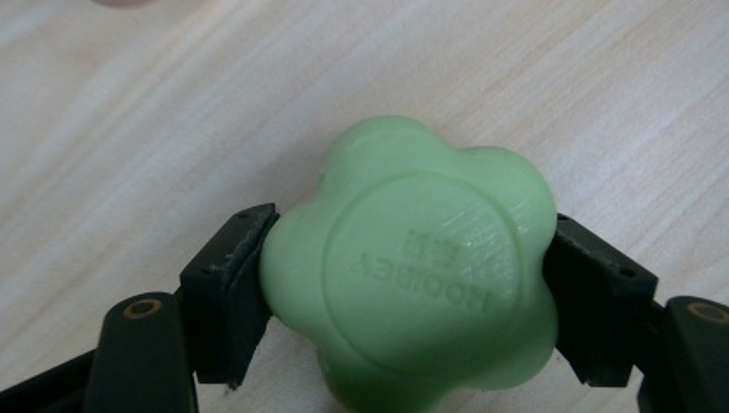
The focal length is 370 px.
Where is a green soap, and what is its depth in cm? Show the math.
Location: (401, 262)
Edge pixels: (262, 265), (540, 265)
Size in pixels = 540 - 262 = 278 px
Real size: about 5.5 cm
Distance = focal length * real size / size in pixels = 370 * 5.5 / 278 = 7.3 cm
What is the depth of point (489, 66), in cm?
11.5
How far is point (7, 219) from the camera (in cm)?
11.5
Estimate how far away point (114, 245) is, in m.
0.12
